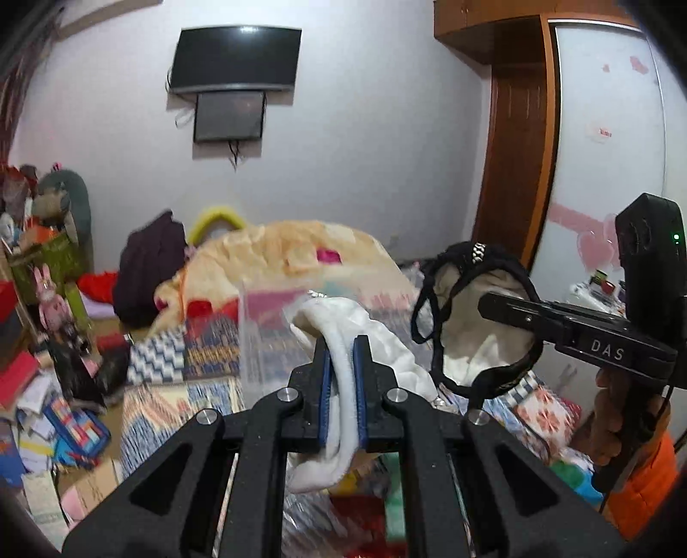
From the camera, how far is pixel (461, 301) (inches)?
Pixel (461, 301) sits 7.7 in from the camera.

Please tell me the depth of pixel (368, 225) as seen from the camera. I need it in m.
Pixel (368, 225) has a depth from the camera of 1.914 m.

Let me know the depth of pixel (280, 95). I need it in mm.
Pixel (280, 95) has a depth from the camera of 1254 mm.

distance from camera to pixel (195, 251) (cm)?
The z-distance from the camera to pixel (195, 251) is 86.2 cm.

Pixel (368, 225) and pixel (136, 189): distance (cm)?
Pixel (368, 225) and pixel (136, 189) sit about 160.5 cm from each other.

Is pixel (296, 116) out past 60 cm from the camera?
Yes.

